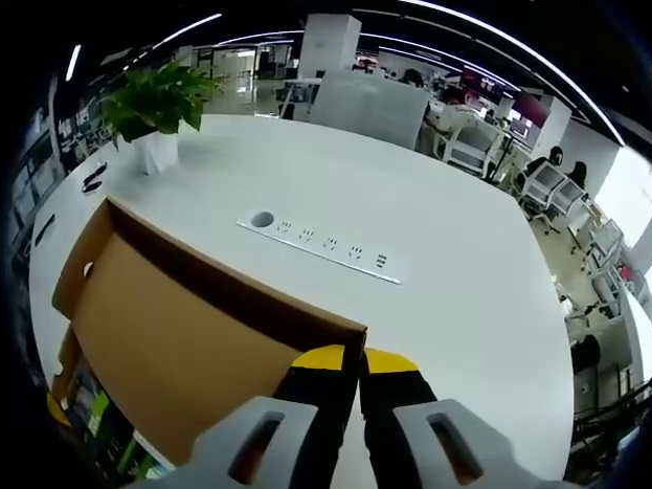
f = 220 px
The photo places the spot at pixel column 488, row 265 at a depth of 14.0 inches.
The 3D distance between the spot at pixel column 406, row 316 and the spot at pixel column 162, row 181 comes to 24.9 inches.
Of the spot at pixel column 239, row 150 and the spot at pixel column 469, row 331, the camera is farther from the spot at pixel column 239, row 150.
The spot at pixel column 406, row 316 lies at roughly 10.7 inches from the camera.
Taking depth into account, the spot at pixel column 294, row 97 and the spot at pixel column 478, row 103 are 115.9 inches apart.
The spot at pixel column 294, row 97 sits 126.3 inches from the camera.
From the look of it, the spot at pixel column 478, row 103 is 77.3 inches from the camera.
